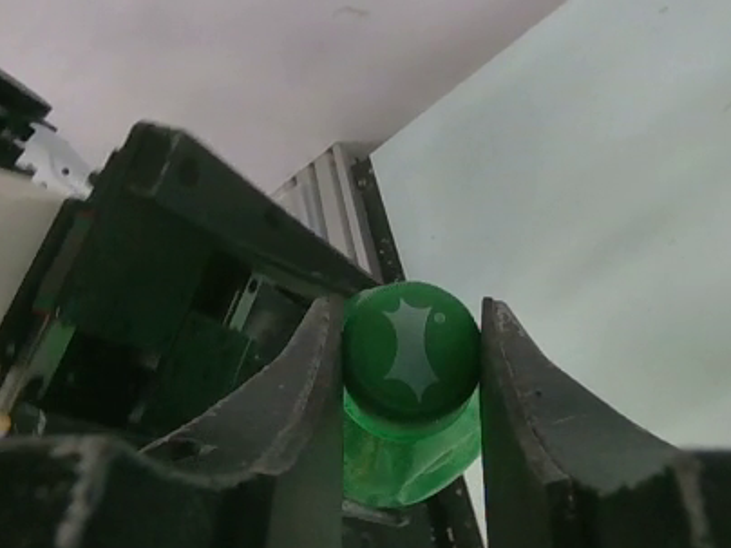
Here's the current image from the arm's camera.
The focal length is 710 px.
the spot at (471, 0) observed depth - 29 inches
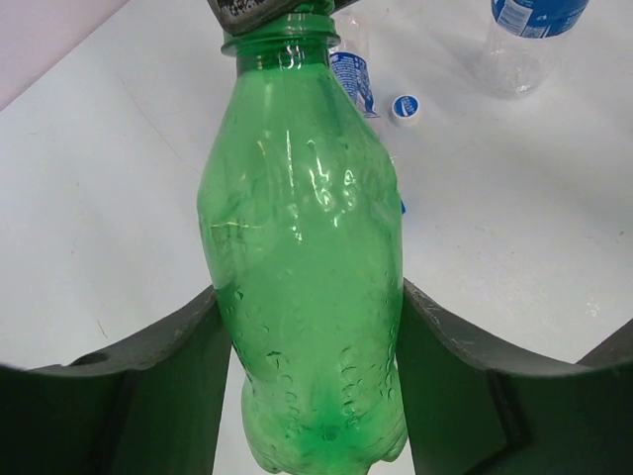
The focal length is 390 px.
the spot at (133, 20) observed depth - 21 inches
